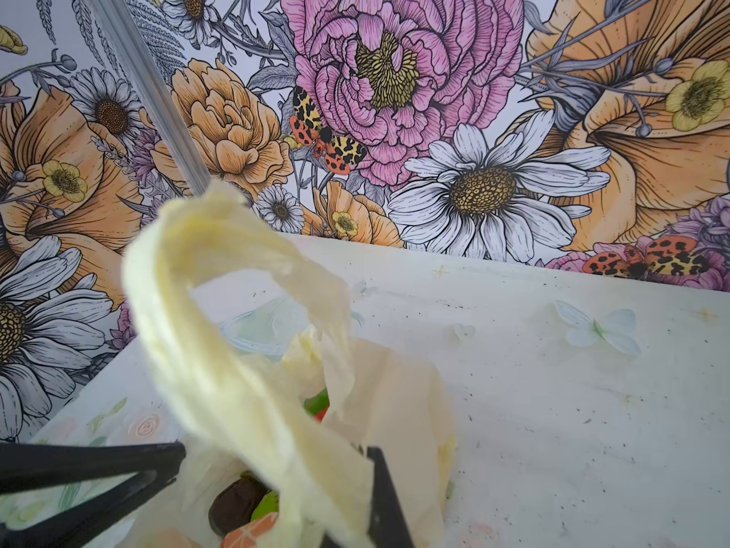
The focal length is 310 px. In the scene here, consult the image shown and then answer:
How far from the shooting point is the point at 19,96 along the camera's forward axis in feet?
1.561

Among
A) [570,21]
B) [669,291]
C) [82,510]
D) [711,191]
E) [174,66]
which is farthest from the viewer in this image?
[174,66]

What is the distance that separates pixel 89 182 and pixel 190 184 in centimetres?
19.9

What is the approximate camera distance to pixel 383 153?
549 millimetres

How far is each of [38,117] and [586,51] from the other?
0.784 m

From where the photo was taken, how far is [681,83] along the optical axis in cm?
36.1

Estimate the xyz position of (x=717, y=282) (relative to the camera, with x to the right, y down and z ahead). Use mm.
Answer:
(542, 13, 474)

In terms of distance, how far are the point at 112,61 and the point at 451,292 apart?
728 mm

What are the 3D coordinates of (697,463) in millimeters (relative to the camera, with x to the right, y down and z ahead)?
(353, 187, 316)

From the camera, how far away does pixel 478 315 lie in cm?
49.7

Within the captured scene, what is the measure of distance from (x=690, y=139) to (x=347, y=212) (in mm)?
517

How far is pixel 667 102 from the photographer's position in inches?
14.74

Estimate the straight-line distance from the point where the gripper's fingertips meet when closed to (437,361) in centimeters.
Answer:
38.0

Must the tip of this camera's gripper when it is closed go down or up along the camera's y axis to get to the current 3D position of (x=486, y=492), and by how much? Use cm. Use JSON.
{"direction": "down", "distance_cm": 16.9}

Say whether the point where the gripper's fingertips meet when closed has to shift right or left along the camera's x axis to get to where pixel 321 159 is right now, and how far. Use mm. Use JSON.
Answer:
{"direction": "left", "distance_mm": 83}

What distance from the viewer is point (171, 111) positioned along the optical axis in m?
0.658

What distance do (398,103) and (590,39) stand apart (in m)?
0.240

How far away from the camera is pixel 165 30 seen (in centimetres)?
56.5

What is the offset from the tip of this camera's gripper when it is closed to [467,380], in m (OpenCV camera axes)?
(0.144, 0.084, 0.331)

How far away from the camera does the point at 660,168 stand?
0.413 metres

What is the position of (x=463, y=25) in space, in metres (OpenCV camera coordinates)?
(0.124, -0.293, 0.405)

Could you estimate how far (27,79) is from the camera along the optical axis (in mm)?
482

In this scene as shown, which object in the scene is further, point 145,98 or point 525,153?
point 145,98

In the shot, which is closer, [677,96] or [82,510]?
[82,510]

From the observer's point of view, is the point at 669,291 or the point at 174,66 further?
the point at 174,66

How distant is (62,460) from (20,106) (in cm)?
63.1

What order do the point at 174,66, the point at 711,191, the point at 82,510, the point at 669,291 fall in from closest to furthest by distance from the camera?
the point at 82,510 → the point at 711,191 → the point at 669,291 → the point at 174,66
